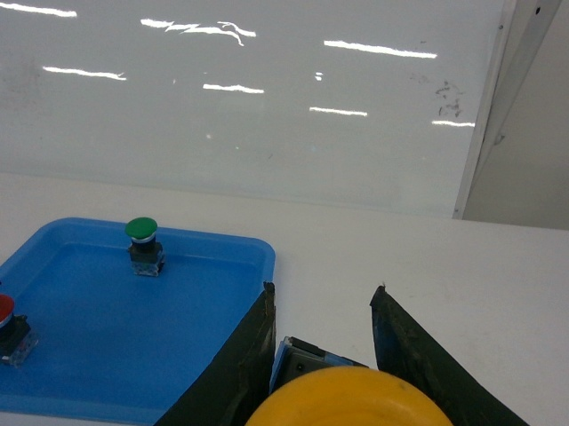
> What is the depth value of point (247, 363) in inches? Use a full sentence.
Point (247, 363) has a depth from the camera of 2.8in.
> How far away does the yellow button @ (351, 400) sit from the point where this was shot in inches? Use a full sentence.
The yellow button @ (351, 400) appears at a camera distance of 2.4in.
> When you look at this picture and think about how far things are from the camera, which would you say is nearer, point (414, 202) or the green button @ (142, 231)? Use a full sentence.
Between point (414, 202) and the green button @ (142, 231), the one that comes first in depth is the green button @ (142, 231).
> Please report the distance between the lens and point (45, 118). In inches, please. Use a full sentence.
From where the picture was taken, point (45, 118) is about 24.7in away.
> Please determine whether point (116, 135) is closer to the camera than point (430, 300).
no
